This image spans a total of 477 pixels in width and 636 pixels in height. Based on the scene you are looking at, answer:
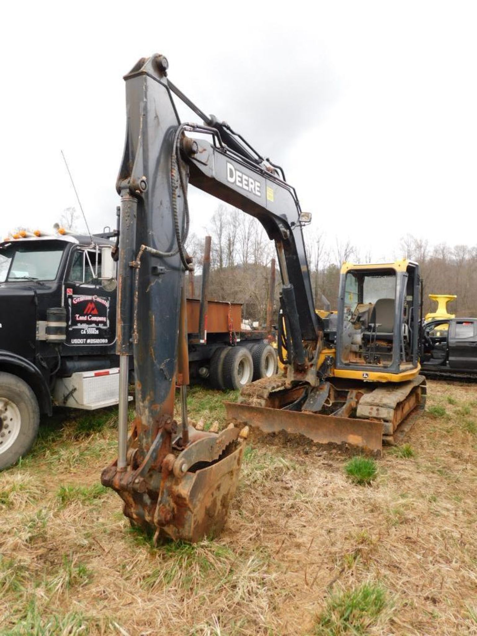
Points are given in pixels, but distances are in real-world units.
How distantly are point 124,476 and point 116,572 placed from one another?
604 millimetres

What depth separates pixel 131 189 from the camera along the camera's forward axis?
272 centimetres

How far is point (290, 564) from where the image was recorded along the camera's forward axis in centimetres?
282

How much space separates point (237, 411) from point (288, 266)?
78.1 inches

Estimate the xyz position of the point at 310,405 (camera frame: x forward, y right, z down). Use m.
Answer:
(5.86, 0.97, 1.17)

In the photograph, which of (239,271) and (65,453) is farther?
(239,271)

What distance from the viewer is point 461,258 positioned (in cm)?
4566

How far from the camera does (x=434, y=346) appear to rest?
37.9 feet

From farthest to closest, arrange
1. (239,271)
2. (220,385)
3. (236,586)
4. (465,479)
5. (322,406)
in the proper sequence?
(239,271)
(220,385)
(322,406)
(465,479)
(236,586)

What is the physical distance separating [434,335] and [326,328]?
778cm

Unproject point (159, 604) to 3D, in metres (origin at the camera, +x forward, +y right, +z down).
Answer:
(2.39, -0.43, 1.56)

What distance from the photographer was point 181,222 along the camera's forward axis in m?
3.12

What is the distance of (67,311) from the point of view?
5.52 m

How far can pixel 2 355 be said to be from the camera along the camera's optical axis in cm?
459

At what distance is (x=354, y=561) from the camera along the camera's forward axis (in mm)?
2814

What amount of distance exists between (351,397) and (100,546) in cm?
392

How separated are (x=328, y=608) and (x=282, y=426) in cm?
305

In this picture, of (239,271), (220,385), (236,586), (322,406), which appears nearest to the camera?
(236,586)

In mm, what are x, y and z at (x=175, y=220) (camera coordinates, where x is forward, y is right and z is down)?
(3014, -435, -670)

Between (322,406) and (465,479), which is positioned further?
(322,406)

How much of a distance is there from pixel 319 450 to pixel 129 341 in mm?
3193

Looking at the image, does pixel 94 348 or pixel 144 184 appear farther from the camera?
pixel 94 348

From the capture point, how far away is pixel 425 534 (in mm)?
3234
